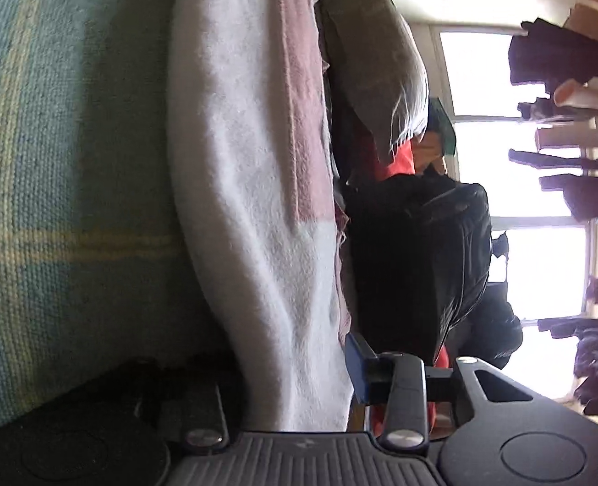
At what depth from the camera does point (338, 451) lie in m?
0.053

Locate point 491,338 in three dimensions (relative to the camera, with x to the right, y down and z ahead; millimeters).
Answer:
(974, 473, 1486)

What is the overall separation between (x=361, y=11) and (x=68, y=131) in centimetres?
62.8

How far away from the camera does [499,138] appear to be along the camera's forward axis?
2.141 m

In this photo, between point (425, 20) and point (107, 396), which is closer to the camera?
point (107, 396)

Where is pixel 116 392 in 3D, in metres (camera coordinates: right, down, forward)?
(-0.043, 0.034, 0.066)

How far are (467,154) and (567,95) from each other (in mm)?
1169

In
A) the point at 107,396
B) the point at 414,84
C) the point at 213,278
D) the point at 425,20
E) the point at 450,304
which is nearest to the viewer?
the point at 107,396

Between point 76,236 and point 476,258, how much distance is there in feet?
2.221

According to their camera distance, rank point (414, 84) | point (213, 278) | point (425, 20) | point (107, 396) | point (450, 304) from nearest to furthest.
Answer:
point (107, 396), point (213, 278), point (450, 304), point (414, 84), point (425, 20)

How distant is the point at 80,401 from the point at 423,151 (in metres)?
1.838

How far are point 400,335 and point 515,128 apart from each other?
92.56 inches

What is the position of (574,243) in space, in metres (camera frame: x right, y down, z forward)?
(2.150, -0.032, 2.029)

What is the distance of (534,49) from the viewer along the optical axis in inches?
49.18

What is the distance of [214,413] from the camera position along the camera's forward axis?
0.212ft

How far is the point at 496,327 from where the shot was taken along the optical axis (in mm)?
1485

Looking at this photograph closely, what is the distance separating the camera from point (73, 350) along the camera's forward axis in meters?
0.061

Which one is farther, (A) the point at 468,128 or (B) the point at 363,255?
(A) the point at 468,128

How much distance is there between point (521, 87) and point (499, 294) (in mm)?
1559

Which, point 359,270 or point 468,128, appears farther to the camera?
point 468,128

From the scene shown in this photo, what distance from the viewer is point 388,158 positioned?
1.891 ft

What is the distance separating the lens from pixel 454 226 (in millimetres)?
527

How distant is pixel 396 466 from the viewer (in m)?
0.048
